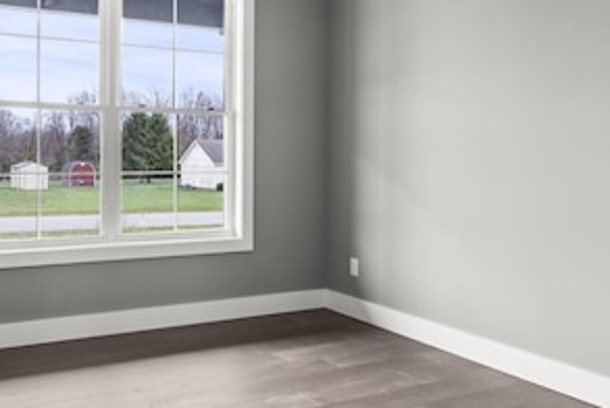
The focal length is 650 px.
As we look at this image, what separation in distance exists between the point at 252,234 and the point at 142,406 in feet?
6.15

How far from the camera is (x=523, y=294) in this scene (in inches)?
146

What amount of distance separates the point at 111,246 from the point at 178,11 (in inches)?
66.4

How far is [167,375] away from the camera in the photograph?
11.3ft

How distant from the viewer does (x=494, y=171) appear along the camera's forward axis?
384 centimetres

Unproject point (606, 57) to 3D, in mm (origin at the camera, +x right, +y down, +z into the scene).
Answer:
(1404, -705, 3289)

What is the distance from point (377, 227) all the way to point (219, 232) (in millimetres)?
1106

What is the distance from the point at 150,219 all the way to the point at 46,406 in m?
1.66

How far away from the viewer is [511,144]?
3752 millimetres

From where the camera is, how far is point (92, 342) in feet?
12.9

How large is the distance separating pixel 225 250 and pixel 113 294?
85cm

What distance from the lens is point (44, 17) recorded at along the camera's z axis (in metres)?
3.86

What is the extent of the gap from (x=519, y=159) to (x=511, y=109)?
279mm

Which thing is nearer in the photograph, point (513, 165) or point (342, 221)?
point (513, 165)

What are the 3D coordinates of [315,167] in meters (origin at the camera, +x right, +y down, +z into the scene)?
(0.06, -0.28, 5.03)

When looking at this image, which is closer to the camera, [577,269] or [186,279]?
[577,269]

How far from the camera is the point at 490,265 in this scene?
3.88 m

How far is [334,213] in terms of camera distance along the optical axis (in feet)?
16.5

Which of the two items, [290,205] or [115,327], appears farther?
[290,205]

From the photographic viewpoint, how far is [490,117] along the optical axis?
152 inches

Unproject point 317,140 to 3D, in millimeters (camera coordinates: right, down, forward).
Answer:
(73, -491, 5020)

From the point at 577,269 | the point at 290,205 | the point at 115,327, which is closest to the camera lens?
the point at 577,269

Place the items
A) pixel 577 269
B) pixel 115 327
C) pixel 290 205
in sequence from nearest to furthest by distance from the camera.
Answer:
pixel 577 269 < pixel 115 327 < pixel 290 205
